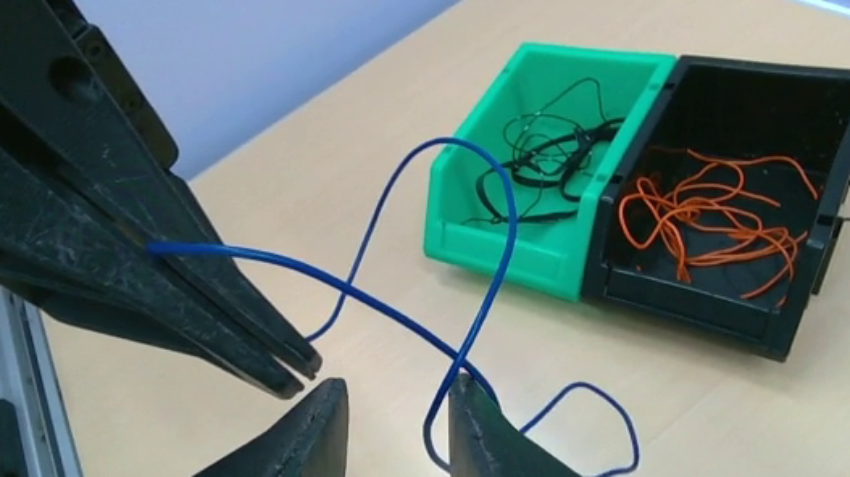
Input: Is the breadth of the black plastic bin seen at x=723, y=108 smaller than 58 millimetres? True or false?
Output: False.
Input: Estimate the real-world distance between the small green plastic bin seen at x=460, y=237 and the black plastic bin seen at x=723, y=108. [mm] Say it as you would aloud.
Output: Two hundred millimetres.
